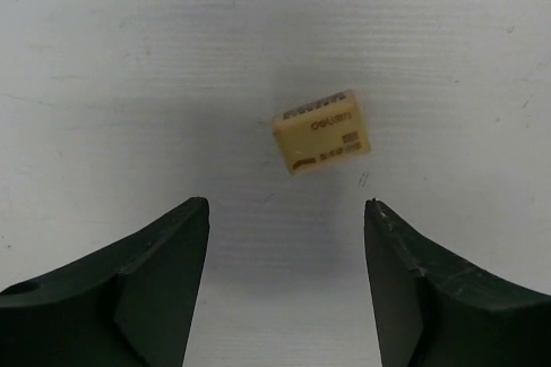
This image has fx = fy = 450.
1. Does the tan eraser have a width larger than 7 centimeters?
no
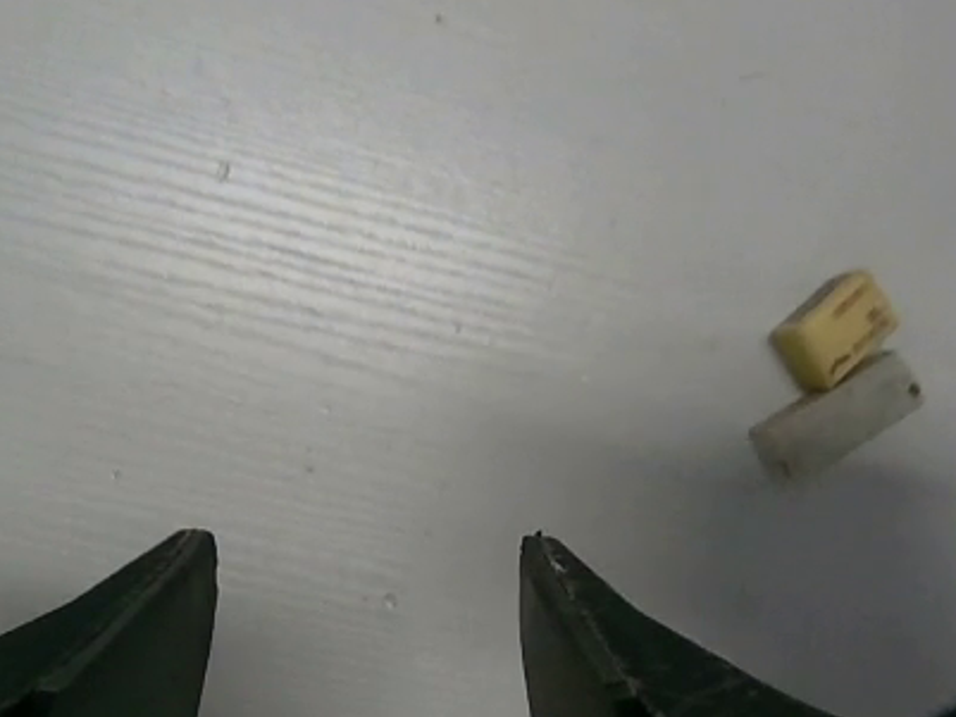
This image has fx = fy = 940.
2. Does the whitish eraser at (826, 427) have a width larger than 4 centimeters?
no
